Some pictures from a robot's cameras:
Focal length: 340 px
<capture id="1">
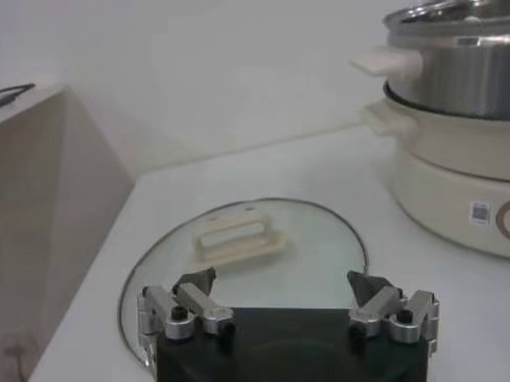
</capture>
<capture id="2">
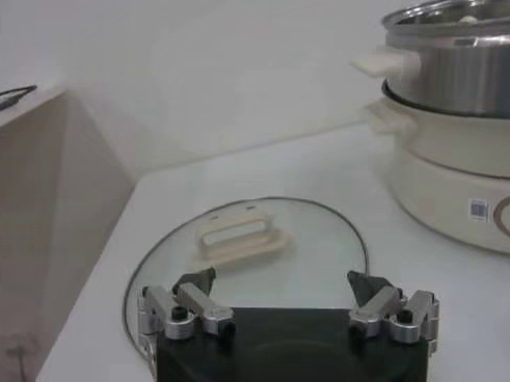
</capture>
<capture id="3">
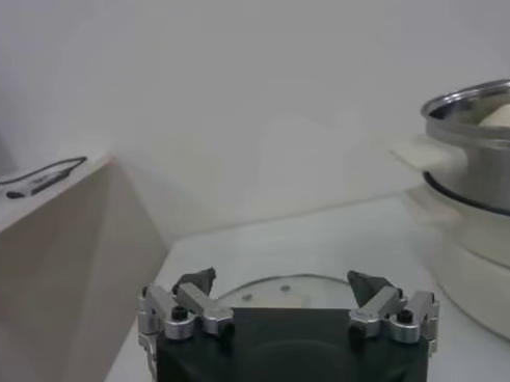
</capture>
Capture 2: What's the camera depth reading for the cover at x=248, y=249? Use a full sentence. The image puts the cover at x=248, y=249 at a depth of 376 mm.
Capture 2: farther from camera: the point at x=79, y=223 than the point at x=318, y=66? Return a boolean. true
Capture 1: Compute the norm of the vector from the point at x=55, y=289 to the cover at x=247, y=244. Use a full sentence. From the point at x=55, y=289 to the cover at x=247, y=244 it is 712 mm.
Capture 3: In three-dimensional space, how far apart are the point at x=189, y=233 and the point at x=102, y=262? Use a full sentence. The point at x=102, y=262 lies at a distance from the point at x=189, y=233 of about 210 mm.
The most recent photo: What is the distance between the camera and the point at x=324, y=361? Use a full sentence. The estimated depth of the point at x=324, y=361 from the camera is 126 mm.
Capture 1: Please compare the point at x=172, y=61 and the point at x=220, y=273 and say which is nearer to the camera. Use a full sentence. Looking at the point at x=172, y=61 and the point at x=220, y=273, the camera sits closer to the point at x=220, y=273.
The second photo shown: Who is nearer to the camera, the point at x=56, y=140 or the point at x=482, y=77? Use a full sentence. In the depth comparison of the point at x=56, y=140 and the point at x=482, y=77, the closer one is the point at x=482, y=77.
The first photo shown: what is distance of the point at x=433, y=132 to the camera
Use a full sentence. The point at x=433, y=132 lies at roughly 313 mm from the camera.
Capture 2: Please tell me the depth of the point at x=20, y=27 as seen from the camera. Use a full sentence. The estimated depth of the point at x=20, y=27 from the camera is 586 mm.
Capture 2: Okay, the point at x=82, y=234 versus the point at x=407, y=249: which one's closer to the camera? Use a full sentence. Of the point at x=82, y=234 and the point at x=407, y=249, the lower depth value goes to the point at x=407, y=249.
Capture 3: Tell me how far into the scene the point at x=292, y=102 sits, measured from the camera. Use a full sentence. From where the picture was taken, the point at x=292, y=102 is about 621 mm away.
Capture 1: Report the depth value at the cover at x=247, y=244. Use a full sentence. Relative to the camera, the cover at x=247, y=244 sits at a depth of 372 mm.
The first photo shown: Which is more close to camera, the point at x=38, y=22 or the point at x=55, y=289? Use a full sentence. Of the point at x=38, y=22 and the point at x=55, y=289, the lower depth value goes to the point at x=38, y=22.
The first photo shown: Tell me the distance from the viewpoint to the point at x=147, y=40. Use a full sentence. The distance from the camera to the point at x=147, y=40 is 599 mm.
